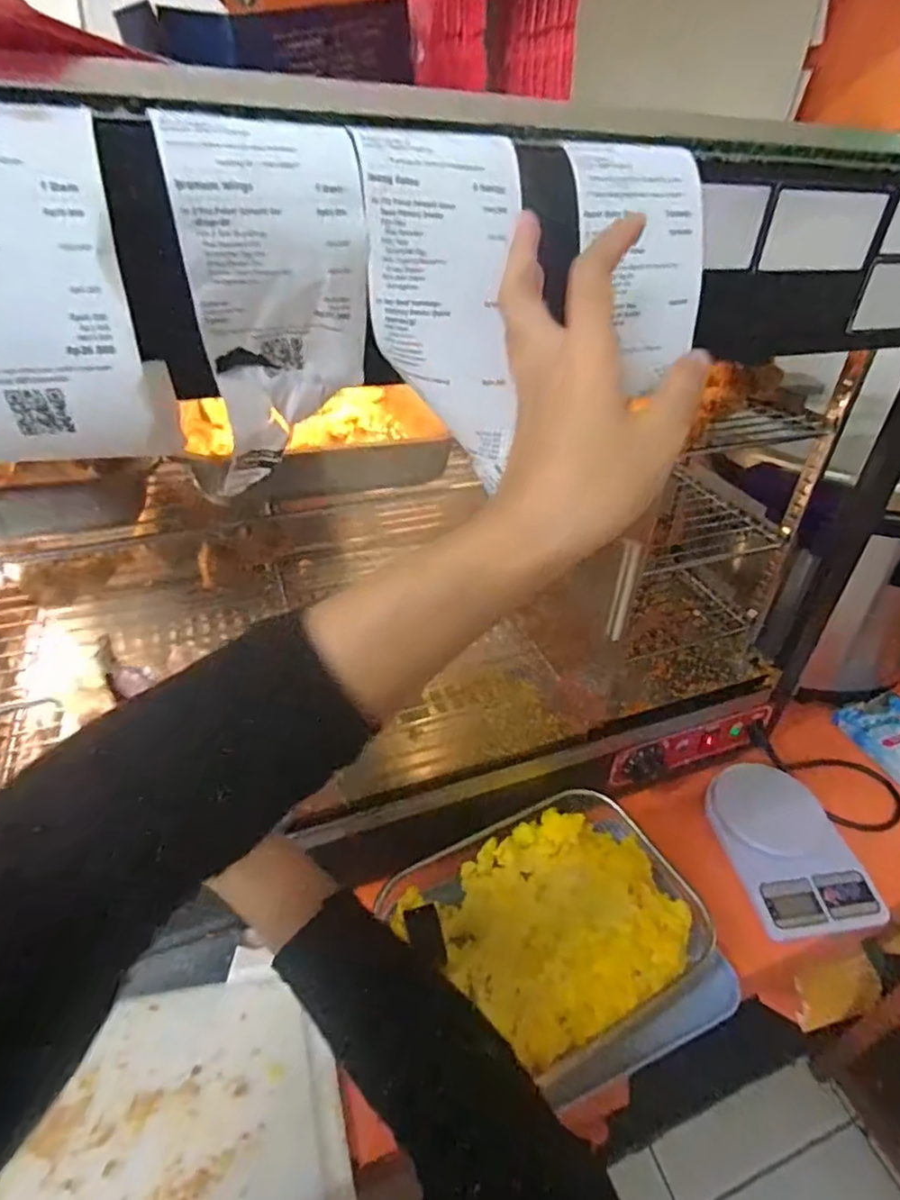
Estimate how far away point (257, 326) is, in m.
0.282
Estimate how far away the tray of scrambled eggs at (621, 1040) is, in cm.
59.8
